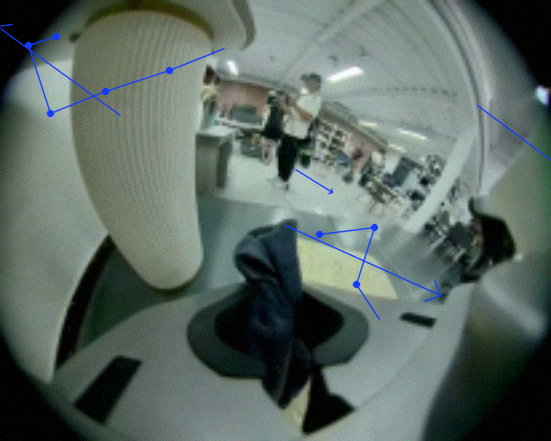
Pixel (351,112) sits 4.3 m from the camera.
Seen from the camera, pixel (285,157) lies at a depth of 1.9 m.
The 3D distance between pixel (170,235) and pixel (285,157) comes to 1.9 m.
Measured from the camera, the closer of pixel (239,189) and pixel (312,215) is pixel (312,215).
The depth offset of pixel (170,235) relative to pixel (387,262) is -0.6 m.
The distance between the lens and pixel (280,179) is 2.3 m.
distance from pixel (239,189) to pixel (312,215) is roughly 1.0 m
